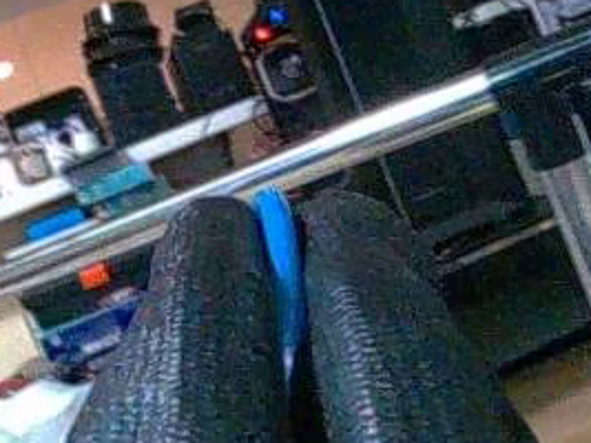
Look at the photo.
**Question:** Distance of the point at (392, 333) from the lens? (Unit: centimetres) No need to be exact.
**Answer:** 7

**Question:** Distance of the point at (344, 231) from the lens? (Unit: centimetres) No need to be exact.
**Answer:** 8

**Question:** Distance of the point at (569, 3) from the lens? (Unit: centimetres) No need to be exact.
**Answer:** 148

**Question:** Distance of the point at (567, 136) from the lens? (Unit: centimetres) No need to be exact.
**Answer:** 46

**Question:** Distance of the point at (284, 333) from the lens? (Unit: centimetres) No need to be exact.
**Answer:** 7

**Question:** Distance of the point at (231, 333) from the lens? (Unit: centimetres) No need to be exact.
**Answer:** 7

